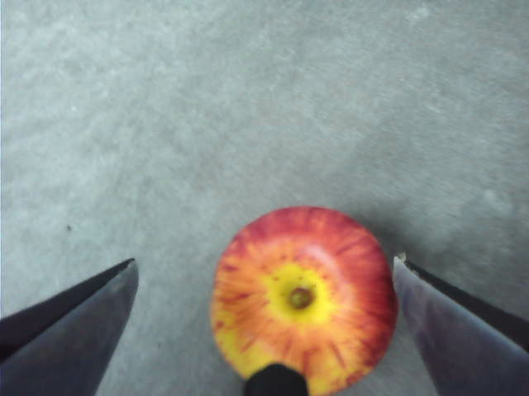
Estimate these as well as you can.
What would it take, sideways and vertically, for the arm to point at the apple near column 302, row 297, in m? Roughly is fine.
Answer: 0.01m to the right, 0.00m down
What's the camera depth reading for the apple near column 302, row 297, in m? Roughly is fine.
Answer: 0.13m
